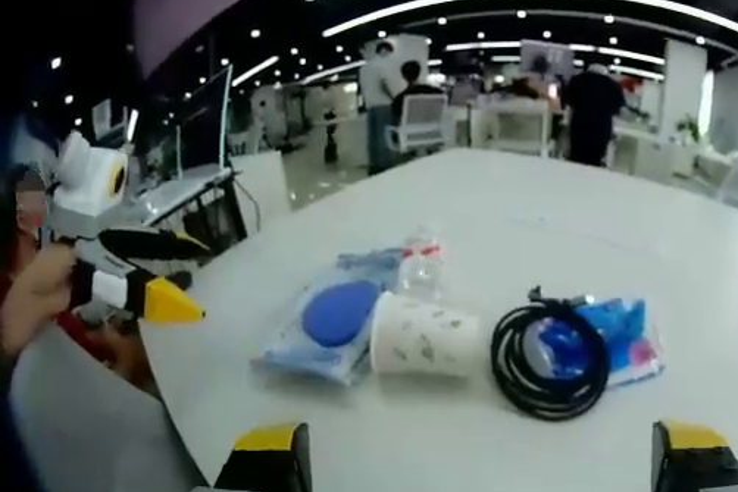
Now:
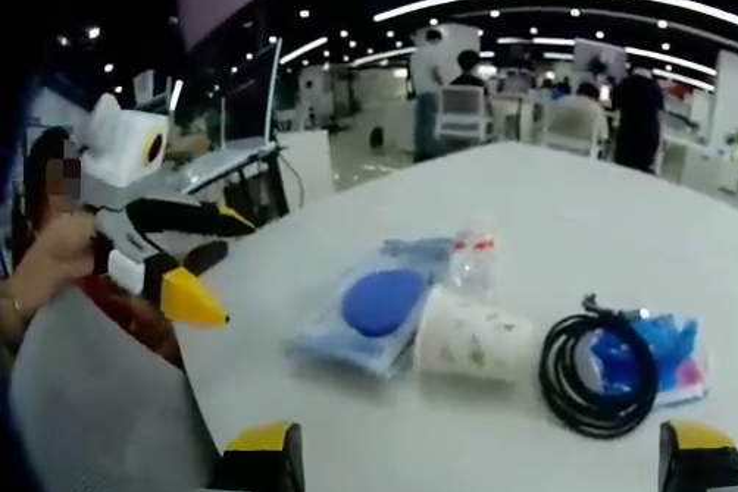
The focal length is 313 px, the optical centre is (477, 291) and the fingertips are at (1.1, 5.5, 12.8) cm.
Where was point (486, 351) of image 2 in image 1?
[435, 348]
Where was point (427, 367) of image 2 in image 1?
[382, 368]
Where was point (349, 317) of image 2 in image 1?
[310, 331]
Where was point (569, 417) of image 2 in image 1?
[524, 403]
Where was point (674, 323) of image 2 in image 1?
[622, 306]
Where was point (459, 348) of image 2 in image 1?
[410, 347]
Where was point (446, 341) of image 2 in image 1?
[396, 341]
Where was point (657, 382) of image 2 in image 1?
[609, 363]
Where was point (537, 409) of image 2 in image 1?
[492, 398]
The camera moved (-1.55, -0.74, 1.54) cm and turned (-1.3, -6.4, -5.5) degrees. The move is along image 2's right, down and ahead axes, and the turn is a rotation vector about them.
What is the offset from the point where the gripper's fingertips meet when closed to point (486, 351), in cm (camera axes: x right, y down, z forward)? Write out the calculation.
In image 1: (435, 348)
Lens distortion: small
Without the rotation = (435, 348) rotated by (1.3, 6.4, 5.5) degrees = (465, 338)
Disparity in x = 465 - 486 = -21 px
Pixels from centre = 465 - 477 = -12 px
Depth = (focal length * move right - pixels from centre * move ahead) / disparity = (313 * (-1.55) - (-12) * 1.54) / (-21) = (-485.15 - (-18.48)) / (-21) = -466.67 / (-21) = 22.2 cm
Right of the camera = (x - centre x) * depth / focal length = (486 - 477) * 22.2 / 313 = 0.6 cm
Down from the camera = (y - centre y) * depth / focal length = (351 - 291) * 22.2 / 313 = 4.3 cm
From the fingertips = (right, down, depth) - fingertips = (0.6, 4.3, 22.2) - (1.1, 5.5, 12.8) = (-0.5, -1.2, 9.4) cm
Between the fingers? no
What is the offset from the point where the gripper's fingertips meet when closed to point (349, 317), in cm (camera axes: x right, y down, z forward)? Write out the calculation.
In image 1: (310, 331)
Lens distortion: too large to triangulate
Estimated depth ≈ 28.4 cm
Right of the camera ≈ -12.4 cm
Down from the camera ≈ 2.5 cm
From the fingertips = (right, down, depth) - fingertips = (-12.4, 2.5, 28.4) - (1.1, 5.5, 12.8) = (-13.5, -3.0, 15.6) cm
Between the fingers? no
